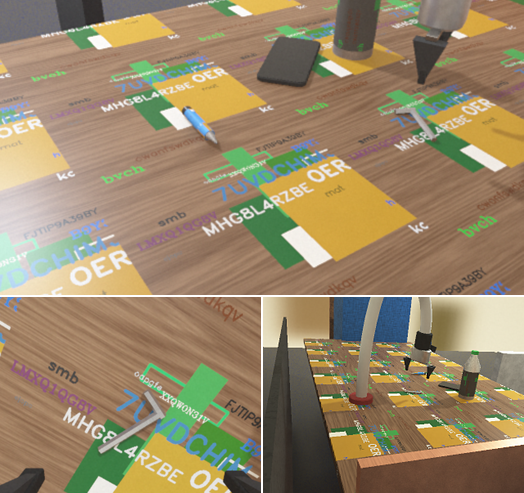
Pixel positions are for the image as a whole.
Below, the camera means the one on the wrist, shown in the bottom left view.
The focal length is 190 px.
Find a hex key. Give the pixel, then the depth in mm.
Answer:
[139, 425], 178 mm

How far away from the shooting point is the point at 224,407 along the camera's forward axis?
182mm

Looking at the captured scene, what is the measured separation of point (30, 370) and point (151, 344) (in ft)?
0.372

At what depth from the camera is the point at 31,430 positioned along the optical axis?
188 millimetres

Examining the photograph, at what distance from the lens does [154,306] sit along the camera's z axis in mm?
165

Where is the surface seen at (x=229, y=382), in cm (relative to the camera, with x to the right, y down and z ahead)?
(8.6, -1.0, 17.7)

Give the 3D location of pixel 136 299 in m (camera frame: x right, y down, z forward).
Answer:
(0.004, -0.077, 0.164)

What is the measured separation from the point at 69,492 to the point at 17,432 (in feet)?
0.287

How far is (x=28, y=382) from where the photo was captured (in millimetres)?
178

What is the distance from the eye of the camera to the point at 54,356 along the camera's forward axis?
0.173 m

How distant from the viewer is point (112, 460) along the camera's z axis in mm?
194

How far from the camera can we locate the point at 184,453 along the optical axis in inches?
7.53

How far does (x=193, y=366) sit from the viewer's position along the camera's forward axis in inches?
6.87

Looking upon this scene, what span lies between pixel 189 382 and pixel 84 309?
11.1 centimetres
